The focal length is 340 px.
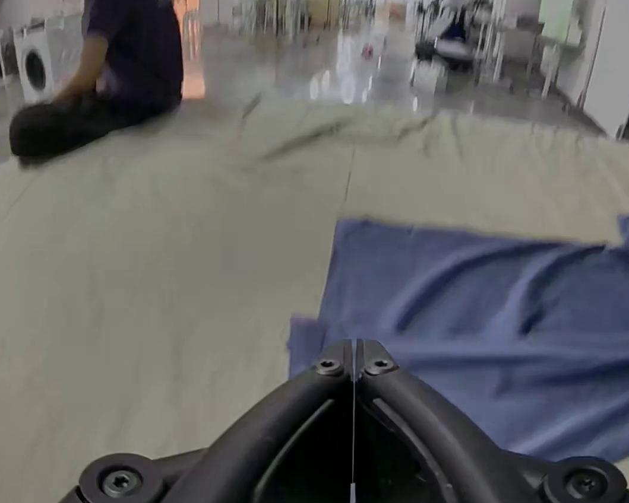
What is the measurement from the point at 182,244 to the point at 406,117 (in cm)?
62.8

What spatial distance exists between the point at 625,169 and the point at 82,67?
4.567 feet

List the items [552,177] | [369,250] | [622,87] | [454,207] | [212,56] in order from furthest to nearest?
1. [212,56]
2. [622,87]
3. [552,177]
4. [454,207]
5. [369,250]

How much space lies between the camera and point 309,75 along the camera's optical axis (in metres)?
3.188

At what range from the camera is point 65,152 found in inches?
25.24

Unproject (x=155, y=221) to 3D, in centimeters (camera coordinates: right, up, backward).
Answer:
(-22.5, 3.6, -44.9)

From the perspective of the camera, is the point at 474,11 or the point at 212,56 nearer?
the point at 474,11

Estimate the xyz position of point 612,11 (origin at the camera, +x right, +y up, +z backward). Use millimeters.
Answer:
(2650, 2051, -1643)

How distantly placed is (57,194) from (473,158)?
0.805 metres

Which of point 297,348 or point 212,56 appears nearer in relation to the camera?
point 297,348

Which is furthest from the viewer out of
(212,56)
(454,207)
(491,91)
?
(212,56)

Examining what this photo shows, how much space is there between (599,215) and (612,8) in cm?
319.8

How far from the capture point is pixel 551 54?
292.9 centimetres

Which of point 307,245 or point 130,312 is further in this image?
point 307,245

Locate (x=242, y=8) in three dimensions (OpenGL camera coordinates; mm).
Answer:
(-1579, 4690, -5406)

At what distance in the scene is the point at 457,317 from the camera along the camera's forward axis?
1.077ft

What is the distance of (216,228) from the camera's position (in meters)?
0.440

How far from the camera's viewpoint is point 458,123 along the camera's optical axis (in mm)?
756

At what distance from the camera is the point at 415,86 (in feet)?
9.367

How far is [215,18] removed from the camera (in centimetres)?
555.9

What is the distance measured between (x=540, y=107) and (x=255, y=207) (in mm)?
3377

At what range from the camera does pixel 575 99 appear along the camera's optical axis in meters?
2.576

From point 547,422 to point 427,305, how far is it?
0.170m
